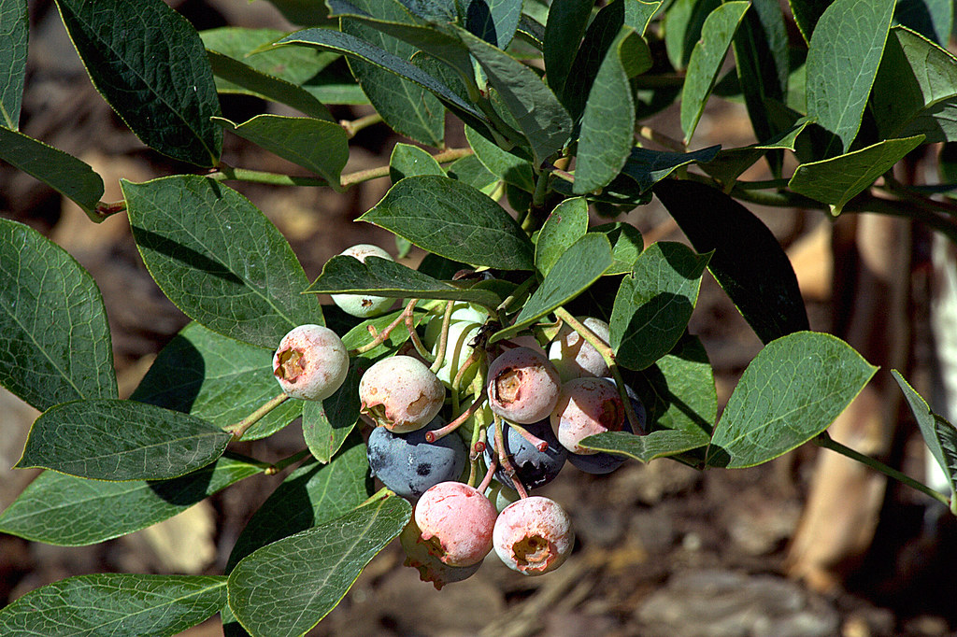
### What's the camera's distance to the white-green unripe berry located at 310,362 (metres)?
0.167

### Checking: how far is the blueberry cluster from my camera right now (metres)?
0.178

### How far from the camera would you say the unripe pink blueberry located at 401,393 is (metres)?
0.162

